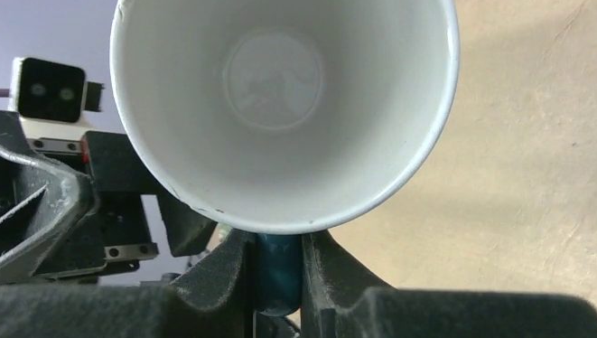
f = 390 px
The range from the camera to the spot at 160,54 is 10.0 cm.
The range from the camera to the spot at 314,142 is 12.5 cm.
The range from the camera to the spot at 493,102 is 31.7 cm.
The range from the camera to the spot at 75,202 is 15.0 cm.
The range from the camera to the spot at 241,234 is 11.1 cm.
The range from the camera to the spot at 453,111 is 34.7 cm.
